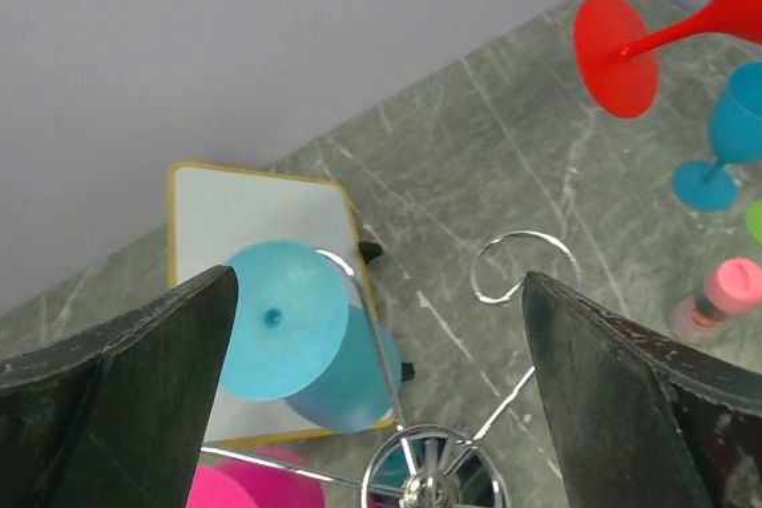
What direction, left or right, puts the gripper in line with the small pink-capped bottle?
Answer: right
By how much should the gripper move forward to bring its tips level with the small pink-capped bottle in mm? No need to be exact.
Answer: 161
